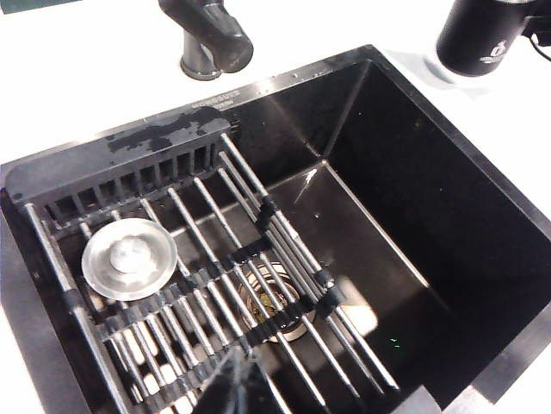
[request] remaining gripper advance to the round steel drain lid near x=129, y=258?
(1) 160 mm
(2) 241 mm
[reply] (2) 241 mm
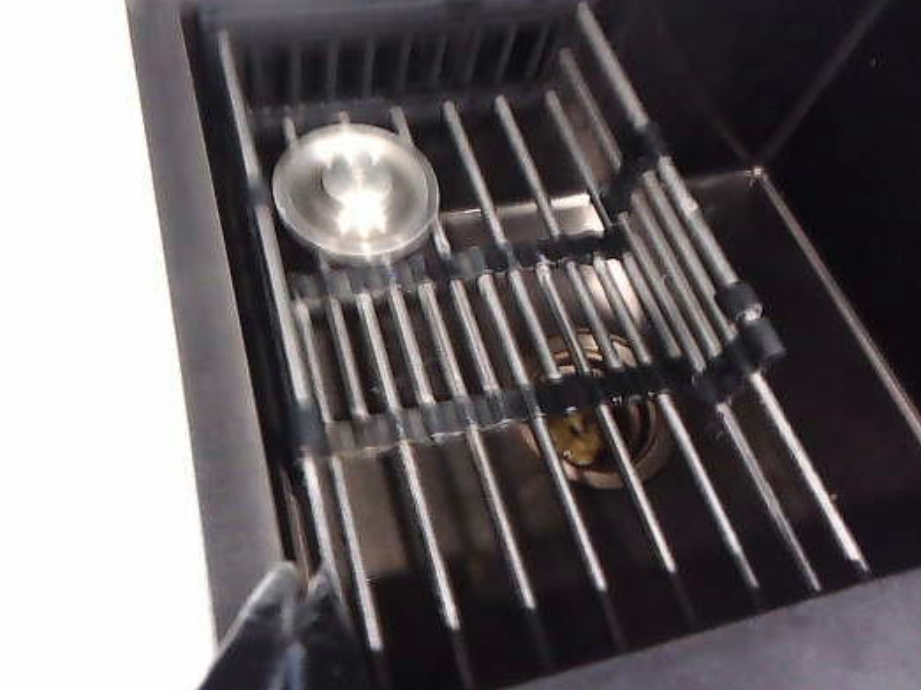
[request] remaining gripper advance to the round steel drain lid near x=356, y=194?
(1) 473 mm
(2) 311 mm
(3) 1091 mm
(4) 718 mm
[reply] (2) 311 mm
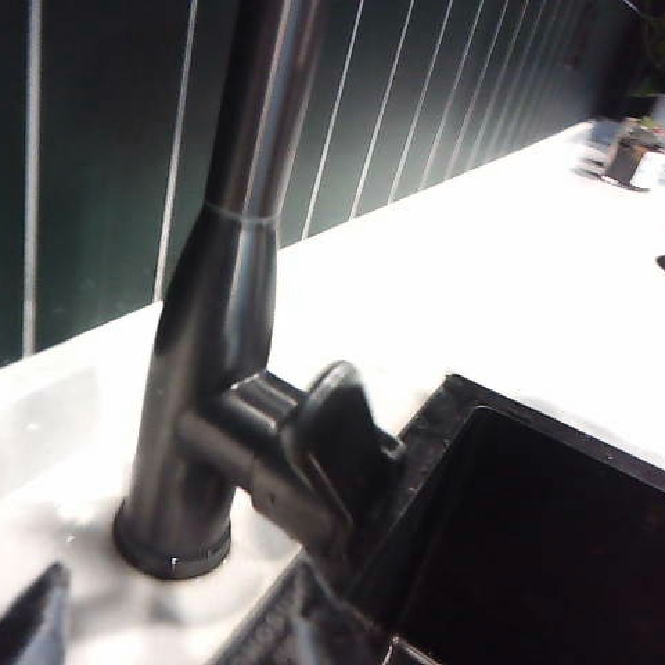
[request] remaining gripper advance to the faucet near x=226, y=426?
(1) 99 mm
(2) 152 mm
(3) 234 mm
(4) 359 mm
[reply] (1) 99 mm
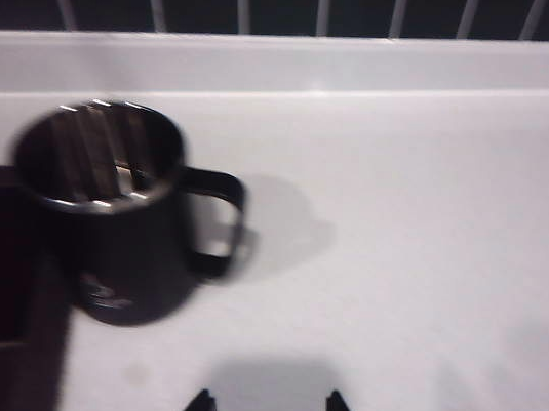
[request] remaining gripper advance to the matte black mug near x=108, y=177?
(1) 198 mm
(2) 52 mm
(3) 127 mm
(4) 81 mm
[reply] (1) 198 mm
